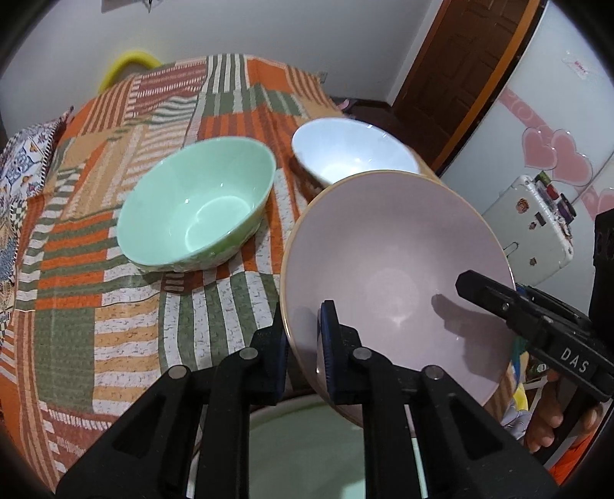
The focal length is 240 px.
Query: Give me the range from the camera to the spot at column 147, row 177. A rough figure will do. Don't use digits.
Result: nineteen centimetres
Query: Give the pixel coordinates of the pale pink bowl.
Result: column 395, row 284
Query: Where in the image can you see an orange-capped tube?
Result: not in this picture
